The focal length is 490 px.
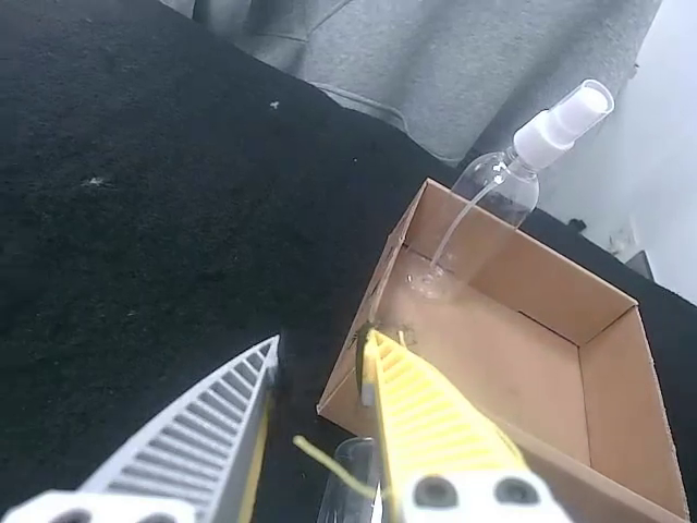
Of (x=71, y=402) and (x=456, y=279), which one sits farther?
(x=456, y=279)

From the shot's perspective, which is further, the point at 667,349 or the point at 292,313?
the point at 667,349

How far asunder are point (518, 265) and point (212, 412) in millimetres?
249

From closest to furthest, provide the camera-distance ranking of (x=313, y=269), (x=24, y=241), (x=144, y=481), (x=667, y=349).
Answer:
(x=144, y=481), (x=24, y=241), (x=313, y=269), (x=667, y=349)

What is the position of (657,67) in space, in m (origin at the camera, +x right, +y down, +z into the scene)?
(0.723, -0.424, 1.114)

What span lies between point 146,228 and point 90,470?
0.419 feet

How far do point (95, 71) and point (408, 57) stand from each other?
301 mm

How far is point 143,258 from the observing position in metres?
0.254

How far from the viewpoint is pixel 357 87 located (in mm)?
520

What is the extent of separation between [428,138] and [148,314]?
40.7cm

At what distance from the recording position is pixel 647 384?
26.0 cm

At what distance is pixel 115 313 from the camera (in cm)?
22.8

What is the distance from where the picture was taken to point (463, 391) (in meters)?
0.269

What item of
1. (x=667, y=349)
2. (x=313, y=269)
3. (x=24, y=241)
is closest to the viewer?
(x=24, y=241)

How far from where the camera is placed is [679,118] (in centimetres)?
110.4

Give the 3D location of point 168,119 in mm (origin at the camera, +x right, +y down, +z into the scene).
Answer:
(-114, -93, 339)

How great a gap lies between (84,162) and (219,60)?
0.186 m

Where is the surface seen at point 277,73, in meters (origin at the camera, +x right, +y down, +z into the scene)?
(-0.053, -0.164, 0.448)

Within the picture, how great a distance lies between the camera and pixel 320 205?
0.341m

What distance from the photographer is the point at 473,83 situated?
20.09 inches

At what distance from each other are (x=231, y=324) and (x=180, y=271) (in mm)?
40

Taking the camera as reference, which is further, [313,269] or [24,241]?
[313,269]

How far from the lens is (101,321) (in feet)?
0.729
